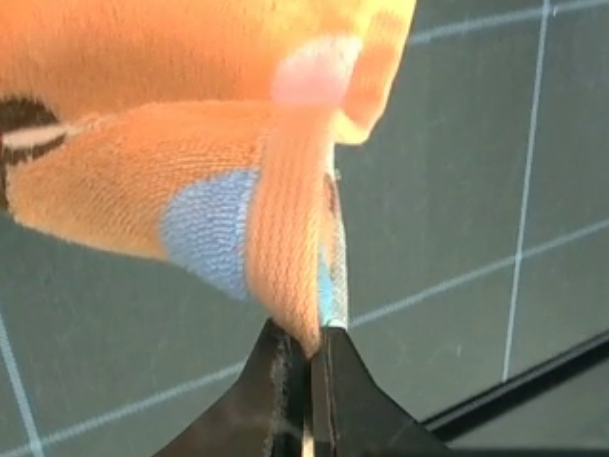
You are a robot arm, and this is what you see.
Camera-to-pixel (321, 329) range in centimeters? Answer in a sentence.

Seen from the camera, pixel (321, 329) lies at a depth of 14 cm.

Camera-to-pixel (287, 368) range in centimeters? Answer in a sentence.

Seen from the camera, pixel (287, 368) lies at a depth of 12 cm.

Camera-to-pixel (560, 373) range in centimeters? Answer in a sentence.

Seen from the camera, pixel (560, 373) lies at a depth of 39 cm.

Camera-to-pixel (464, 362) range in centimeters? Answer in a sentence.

Seen from the camera, pixel (464, 362) lies at a depth of 35 cm.

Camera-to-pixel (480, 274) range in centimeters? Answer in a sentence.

Seen from the camera, pixel (480, 274) lies at a depth of 33 cm.

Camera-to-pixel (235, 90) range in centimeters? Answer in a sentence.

Seen from the camera, pixel (235, 90) lies at a depth of 22 cm.

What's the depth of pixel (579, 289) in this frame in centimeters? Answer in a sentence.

The depth at pixel (579, 289) is 37 cm.

